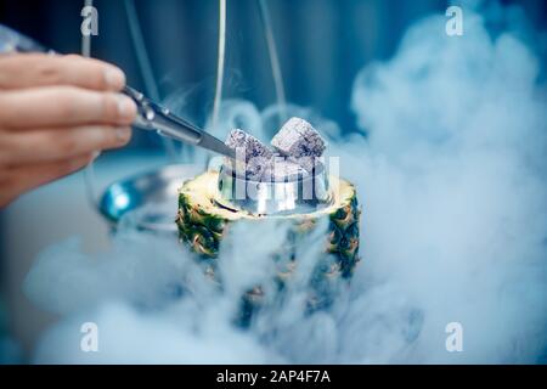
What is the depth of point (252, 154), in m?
0.66
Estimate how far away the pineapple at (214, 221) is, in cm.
66.0
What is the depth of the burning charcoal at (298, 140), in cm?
67.6
